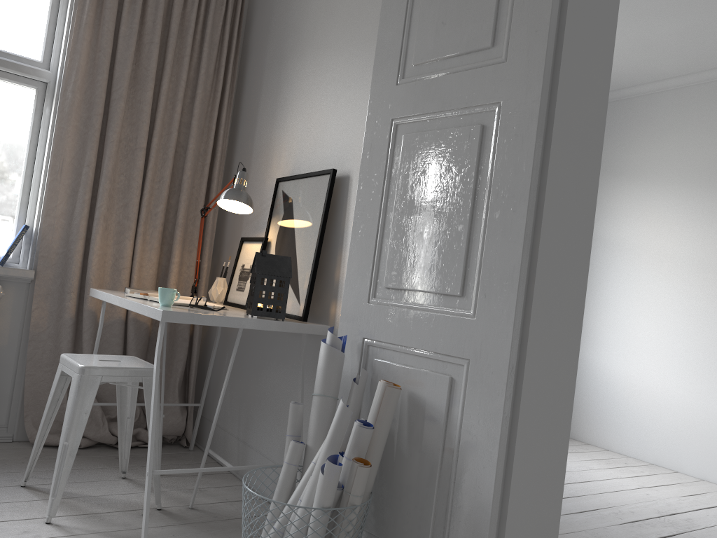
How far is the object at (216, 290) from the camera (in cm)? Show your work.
Endpoints: (221, 277), (215, 303)
Actual span ~ 13.7 cm
Span in pixels = sqrt((221 - 215)**2 + (303 - 277)**2) = 27 px
Focal length ~ 620 px
Depth = focal length * actual span / span in pixels = 620 * 13.7 / 27 = 314.6 cm
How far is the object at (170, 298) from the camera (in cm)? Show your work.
Endpoints: (158, 295), (180, 295)
Actual span ~ 7.8 cm
Span in pixels = 180 - 158 = 22 px
Depth = focal length * actual span / span in pixels = 620 * 7.8 / 22 = 219.8 cm
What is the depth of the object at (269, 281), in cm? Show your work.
Endpoints: (275, 254), (266, 317)
Actual span ~ 23.7 cm
Span in pixels = sqrt((275 - 266)**2 + (317 - 254)**2) = 64 px
Depth = focal length * actual span / span in pixels = 620 * 23.7 / 64 = 229.6 cm
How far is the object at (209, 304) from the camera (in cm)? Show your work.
Endpoints: (190, 301), (225, 307)
Actual span ~ 13.5 cm
Span in pixels = sqrt((225 - 190)**2 + (307 - 301)**2) = 36 px
Depth = focal length * actual span / span in pixels = 620 * 13.5 / 36 = 232.5 cm
